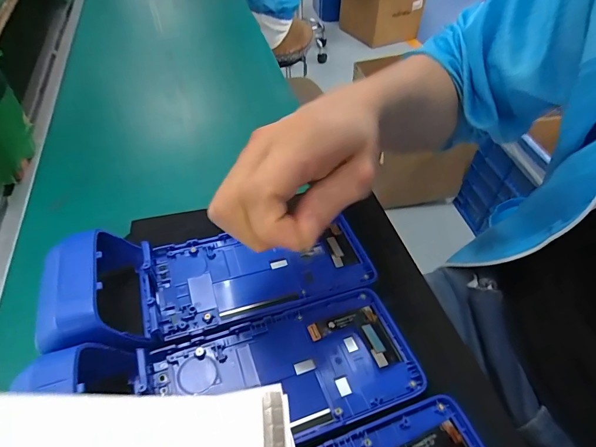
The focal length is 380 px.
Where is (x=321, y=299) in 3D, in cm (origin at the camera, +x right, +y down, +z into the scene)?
(1.7, 5.5, 27.5)

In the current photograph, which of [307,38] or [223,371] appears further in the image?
[307,38]

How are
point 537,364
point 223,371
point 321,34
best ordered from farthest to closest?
point 321,34
point 537,364
point 223,371

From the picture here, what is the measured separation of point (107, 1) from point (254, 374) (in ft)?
2.827

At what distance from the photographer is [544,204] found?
33.4cm

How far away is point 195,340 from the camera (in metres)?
0.250

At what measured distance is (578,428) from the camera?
0.315 metres

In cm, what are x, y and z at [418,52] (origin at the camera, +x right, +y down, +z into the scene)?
(11.5, -16.3, 36.2)

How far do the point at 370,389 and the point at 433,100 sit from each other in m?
0.238

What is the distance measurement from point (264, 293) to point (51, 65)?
0.529m

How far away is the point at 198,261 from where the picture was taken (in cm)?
29.7

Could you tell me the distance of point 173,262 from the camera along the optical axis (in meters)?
0.295

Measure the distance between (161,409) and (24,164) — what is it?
1.186 feet

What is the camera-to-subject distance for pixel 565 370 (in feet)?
1.082

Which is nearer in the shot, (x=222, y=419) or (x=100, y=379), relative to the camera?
(x=222, y=419)

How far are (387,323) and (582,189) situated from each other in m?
0.177

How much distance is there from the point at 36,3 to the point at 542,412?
0.996m

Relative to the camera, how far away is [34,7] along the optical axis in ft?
2.370

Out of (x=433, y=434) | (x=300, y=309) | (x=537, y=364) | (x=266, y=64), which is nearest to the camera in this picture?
(x=433, y=434)

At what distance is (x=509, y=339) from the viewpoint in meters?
0.367

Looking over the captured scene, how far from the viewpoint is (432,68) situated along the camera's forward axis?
1.104 ft

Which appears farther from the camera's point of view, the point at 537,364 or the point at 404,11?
the point at 404,11

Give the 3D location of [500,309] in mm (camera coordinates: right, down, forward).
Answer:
(201, 85, 376)
